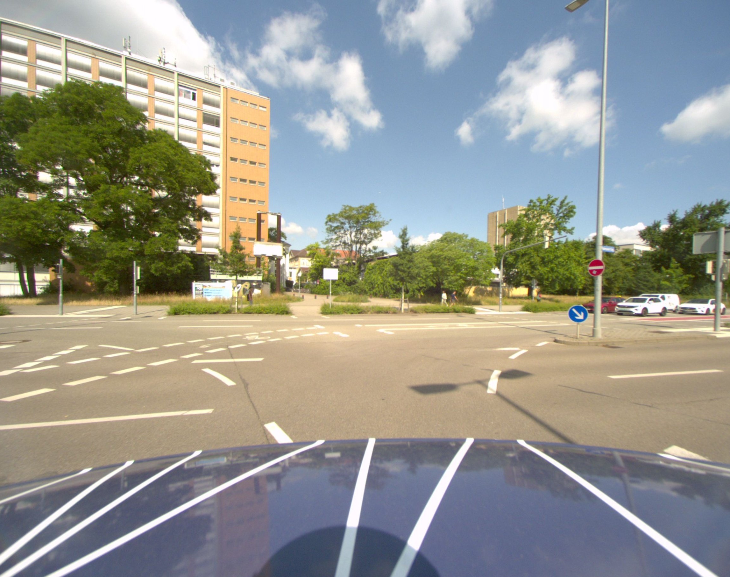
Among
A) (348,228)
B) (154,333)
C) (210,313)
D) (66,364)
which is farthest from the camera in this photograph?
(348,228)

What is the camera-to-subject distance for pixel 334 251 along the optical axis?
181 ft

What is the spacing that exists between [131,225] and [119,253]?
3.98 m

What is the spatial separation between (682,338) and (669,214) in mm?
69546

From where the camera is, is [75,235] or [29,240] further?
[75,235]

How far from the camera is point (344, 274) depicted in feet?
177

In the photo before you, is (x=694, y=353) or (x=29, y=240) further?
(x=29, y=240)

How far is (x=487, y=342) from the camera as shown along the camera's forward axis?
941 centimetres

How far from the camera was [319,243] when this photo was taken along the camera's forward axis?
61319 millimetres

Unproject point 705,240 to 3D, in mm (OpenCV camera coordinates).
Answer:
(15568, -2176, 12842)

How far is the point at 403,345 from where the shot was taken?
875cm

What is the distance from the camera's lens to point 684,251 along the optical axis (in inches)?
2084

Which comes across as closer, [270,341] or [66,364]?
[66,364]

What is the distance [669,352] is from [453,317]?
1197cm

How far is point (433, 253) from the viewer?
31.4 m

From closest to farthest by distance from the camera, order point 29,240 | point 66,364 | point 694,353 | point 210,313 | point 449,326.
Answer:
point 66,364 < point 694,353 < point 449,326 < point 210,313 < point 29,240

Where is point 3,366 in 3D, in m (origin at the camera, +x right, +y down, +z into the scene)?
(-8.22, 1.78, 6.78)

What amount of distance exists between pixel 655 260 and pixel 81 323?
8219 cm

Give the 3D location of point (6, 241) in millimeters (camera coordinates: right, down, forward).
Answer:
(-24262, -3170, 20381)

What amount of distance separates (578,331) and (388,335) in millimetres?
8810

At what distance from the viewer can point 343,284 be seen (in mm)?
53909

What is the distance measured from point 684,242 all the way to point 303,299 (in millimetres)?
70739

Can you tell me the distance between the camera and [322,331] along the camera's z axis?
13.0 m
